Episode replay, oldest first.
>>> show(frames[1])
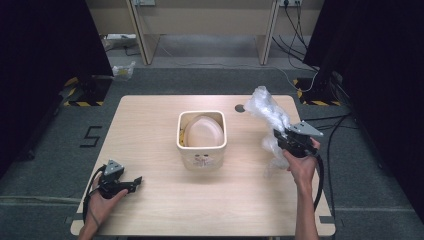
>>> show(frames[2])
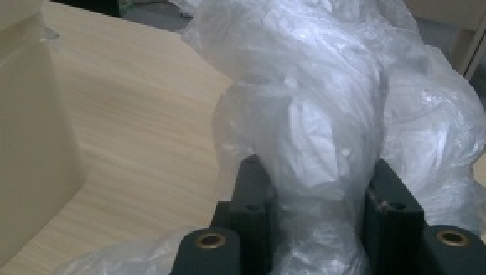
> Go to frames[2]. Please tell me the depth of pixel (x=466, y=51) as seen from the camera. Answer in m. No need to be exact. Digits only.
1.36
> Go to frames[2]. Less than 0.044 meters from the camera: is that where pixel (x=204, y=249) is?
nope
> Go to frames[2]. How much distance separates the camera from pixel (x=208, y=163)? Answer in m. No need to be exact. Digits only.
0.31
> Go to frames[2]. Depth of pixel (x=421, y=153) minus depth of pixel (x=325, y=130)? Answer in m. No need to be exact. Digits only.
0.03
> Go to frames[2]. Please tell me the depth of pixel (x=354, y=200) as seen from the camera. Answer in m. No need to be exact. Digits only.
0.08
